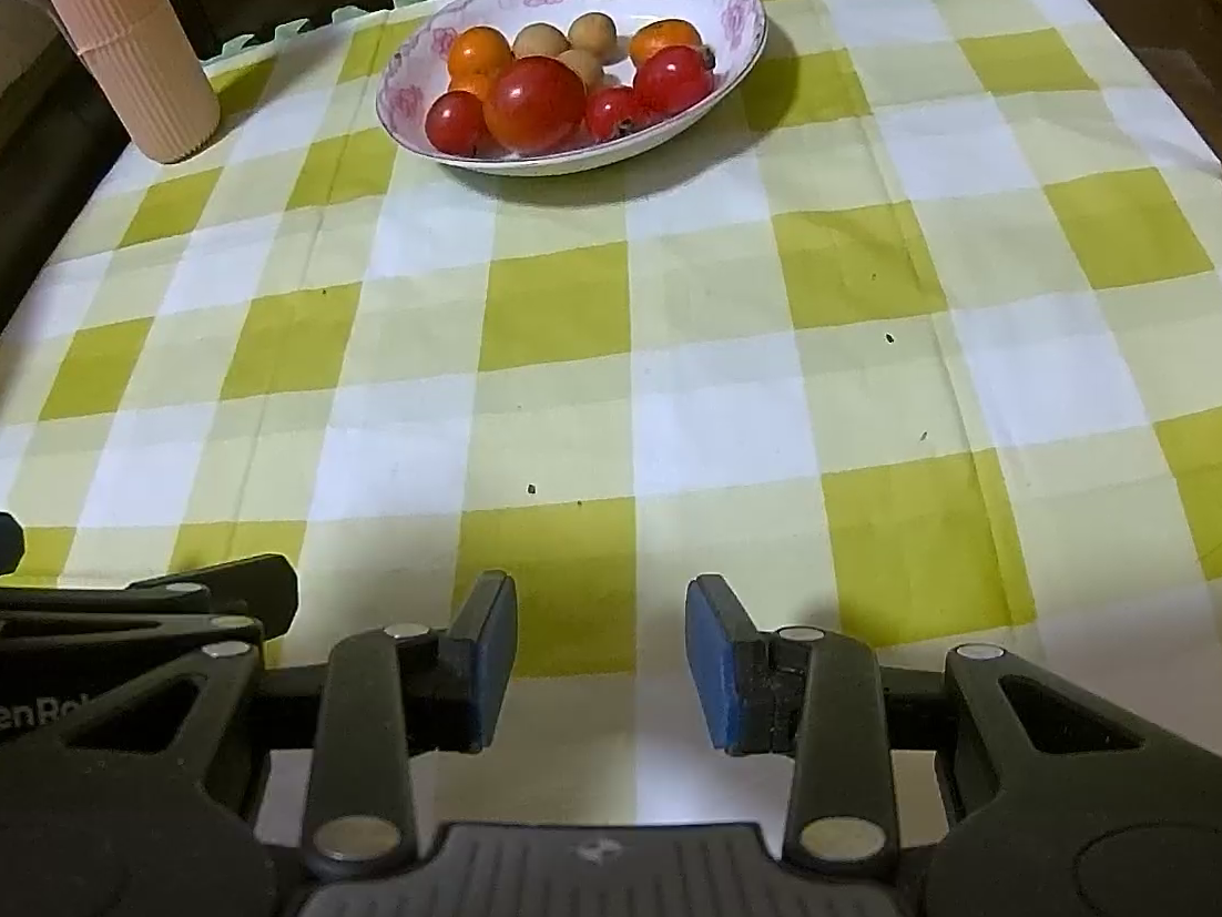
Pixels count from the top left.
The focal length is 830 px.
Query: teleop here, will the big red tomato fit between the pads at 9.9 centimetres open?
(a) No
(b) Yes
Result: (b) Yes
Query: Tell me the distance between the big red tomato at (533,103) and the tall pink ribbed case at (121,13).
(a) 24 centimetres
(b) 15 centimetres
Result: (a) 24 centimetres
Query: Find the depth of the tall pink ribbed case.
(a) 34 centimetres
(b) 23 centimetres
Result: (a) 34 centimetres
